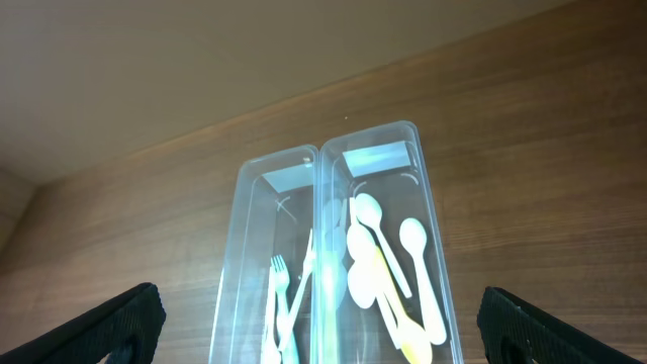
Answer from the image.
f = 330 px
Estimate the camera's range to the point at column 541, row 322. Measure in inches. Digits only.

2.8

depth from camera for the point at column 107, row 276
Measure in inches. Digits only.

25.2

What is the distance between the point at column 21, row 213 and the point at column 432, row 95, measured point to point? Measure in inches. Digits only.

43.7

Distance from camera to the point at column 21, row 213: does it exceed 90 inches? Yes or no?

no

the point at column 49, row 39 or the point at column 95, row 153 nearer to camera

point at column 49, row 39

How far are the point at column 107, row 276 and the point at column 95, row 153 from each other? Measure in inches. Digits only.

14.6

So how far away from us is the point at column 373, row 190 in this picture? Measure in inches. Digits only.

19.8

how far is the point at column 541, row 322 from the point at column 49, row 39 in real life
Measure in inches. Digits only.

30.7

